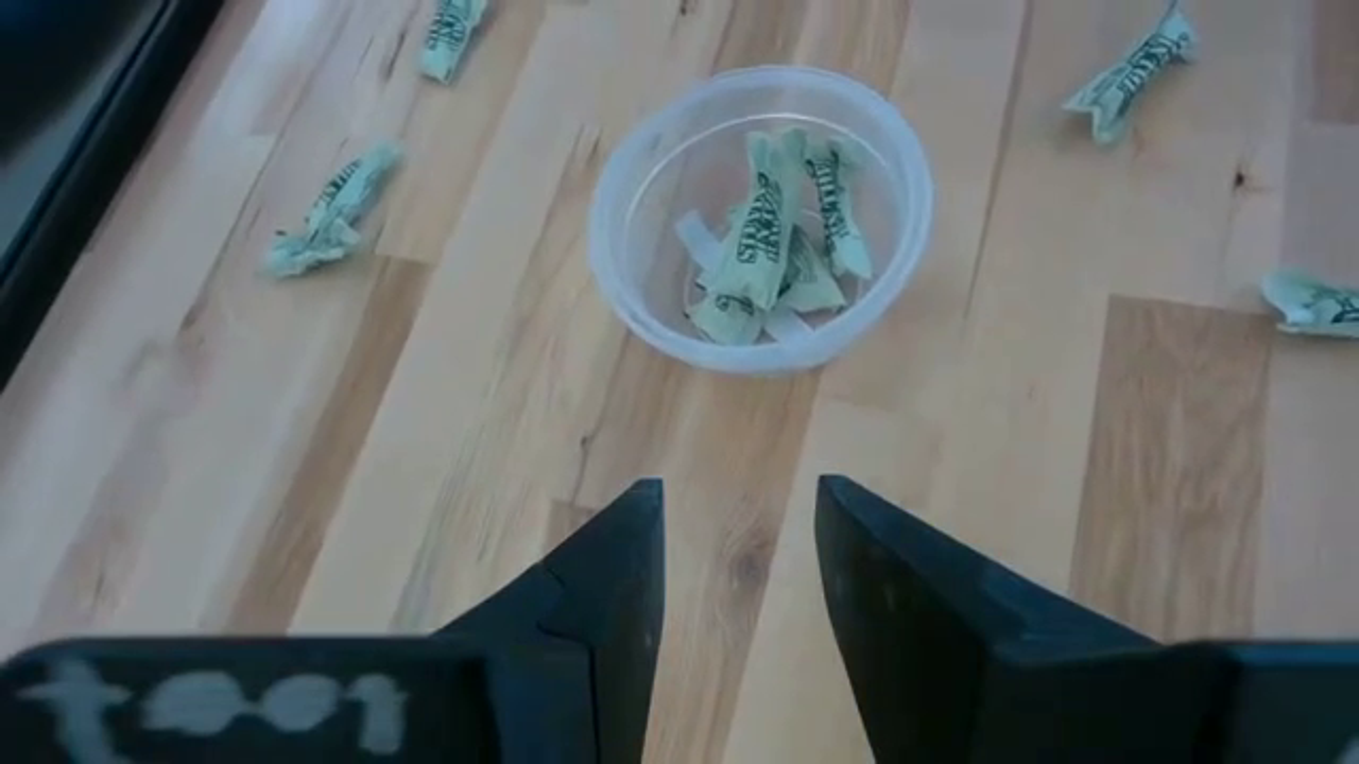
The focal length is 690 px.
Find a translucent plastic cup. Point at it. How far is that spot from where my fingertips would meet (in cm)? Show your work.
Where the fingertips would meet: at (748, 509), depth ≈ 11.0 cm
Translucent plastic cup: at (676, 172), depth ≈ 24.8 cm
Forward = object depth - fingertip depth = 24.8 - 11.0 = 13.8 cm
Right of the fingertips ≈ -1.3 cm
Down from the fingertips ≈ -9.7 cm
Straight-line distance = √(forward² + right² + down²) = √(13.8² + (-1.3)² + (-9.7)²) = 16.9 cm
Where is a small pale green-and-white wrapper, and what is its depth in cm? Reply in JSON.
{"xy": [1107, 98], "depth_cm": 23.8}
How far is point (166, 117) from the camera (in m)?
0.391
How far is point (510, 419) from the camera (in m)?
0.271
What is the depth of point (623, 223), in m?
0.234
